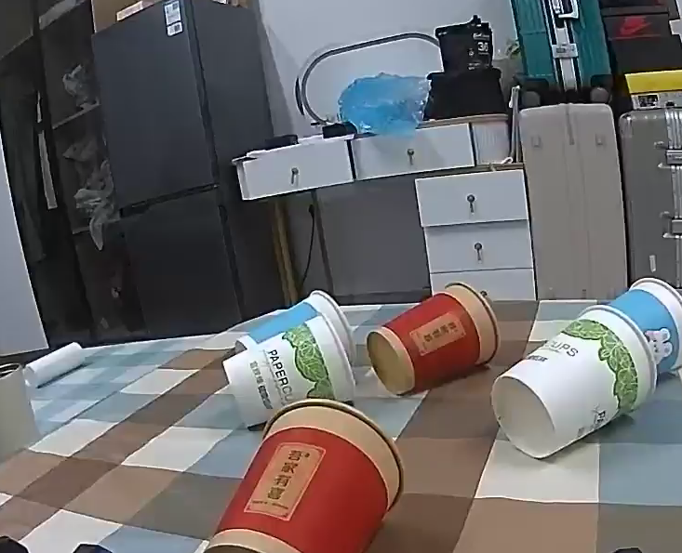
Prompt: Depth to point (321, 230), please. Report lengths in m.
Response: 2.51 m

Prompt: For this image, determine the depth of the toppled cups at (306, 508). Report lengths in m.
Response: 0.20 m

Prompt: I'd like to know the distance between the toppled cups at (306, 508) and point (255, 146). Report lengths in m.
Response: 2.31 m

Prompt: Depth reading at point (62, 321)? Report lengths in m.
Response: 2.86 m

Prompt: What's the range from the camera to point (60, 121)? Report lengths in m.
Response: 2.53 m

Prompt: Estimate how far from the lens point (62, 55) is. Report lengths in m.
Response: 2.44 m

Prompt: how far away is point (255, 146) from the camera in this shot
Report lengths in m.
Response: 2.39 m

